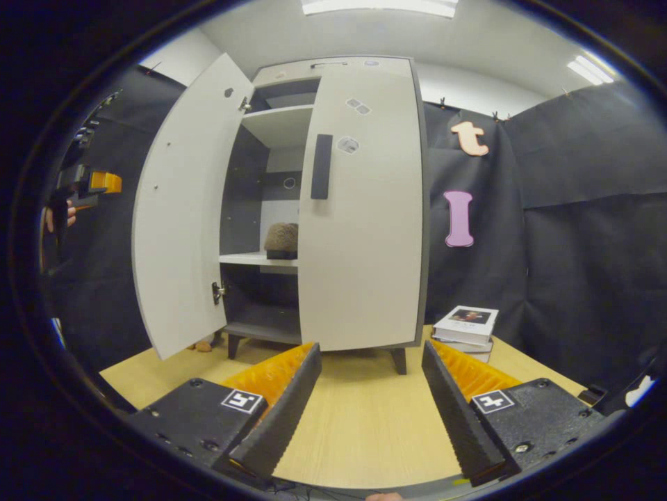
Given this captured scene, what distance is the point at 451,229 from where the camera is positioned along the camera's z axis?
902 mm

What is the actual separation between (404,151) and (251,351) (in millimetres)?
717

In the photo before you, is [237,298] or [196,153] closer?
[196,153]

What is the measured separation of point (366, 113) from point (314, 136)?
138 mm

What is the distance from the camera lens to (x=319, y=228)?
1.431 ft

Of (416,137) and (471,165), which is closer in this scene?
(416,137)

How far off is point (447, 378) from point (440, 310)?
3.235 ft

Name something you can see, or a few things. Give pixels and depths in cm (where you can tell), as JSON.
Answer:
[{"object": "dark handle", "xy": [322, 166], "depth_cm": 40.5}, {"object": "shoe cabinet", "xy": [284, 69]}]

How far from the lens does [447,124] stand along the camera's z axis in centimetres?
93.1

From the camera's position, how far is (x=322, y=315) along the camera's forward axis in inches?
17.48

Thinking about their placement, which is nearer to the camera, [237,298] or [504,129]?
[237,298]

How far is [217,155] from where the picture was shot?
45.3 centimetres

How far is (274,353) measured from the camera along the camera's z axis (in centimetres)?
56.8

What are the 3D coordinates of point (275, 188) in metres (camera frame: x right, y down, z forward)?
(-0.215, -0.252, 0.761)

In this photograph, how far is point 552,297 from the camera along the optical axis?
0.655 m

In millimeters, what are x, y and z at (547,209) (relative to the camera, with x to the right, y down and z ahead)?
(1002, -242, 675)

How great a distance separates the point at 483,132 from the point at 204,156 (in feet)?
4.332

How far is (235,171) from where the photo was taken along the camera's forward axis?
55.7 cm
